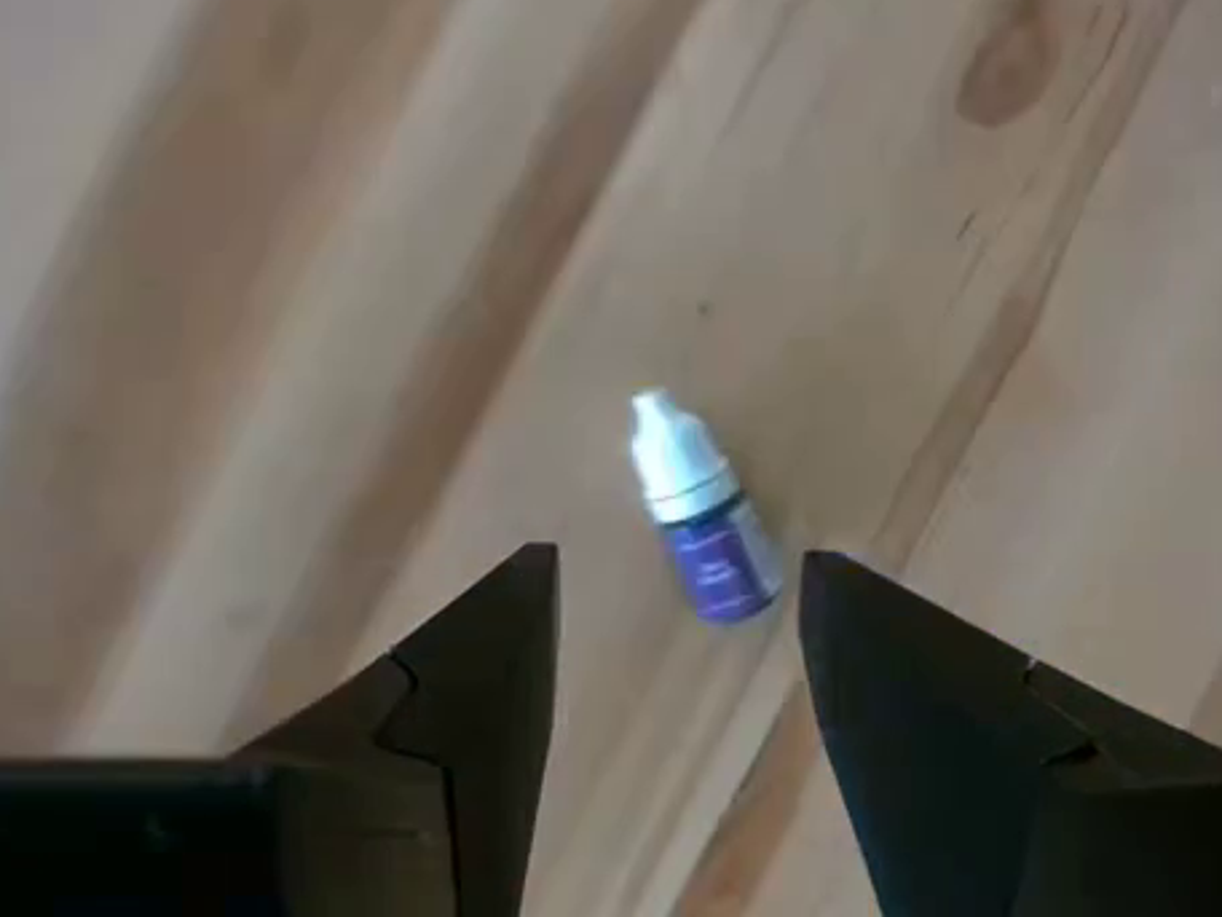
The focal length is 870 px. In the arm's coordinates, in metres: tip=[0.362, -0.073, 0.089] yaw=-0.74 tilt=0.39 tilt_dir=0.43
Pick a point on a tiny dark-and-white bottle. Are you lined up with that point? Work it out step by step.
Tiny dark-and-white bottle: pixel (698, 510)
Going straight down, the gripper lands at: (605, 533)
Error right in the image: about 0.017 m
Error up in the image: about 0.006 m
Image right, in the arm's axes = (cos(yaw), sin(yaw)) = (cos(-0.74), sin(-0.74)) = (0.738, -0.674)
Image up, in the arm's axes = (-sin(yaw), cos(yaw)) = (0.674, 0.738)
Move = error right * image right + error up * image up = 0.017 * (0.738, -0.674) + 0.006 * (0.674, 0.738) = (0.017, -0.007) m
New position = tip + move = (0.362, -0.073) + (0.017, -0.007) = (0.379, -0.080) m
Length of the move = sqrt(0.017^2 + (-0.007)^2) = 0.018 m
Lined up (within 0.02 m)? 0.018 < 0.02, so yes
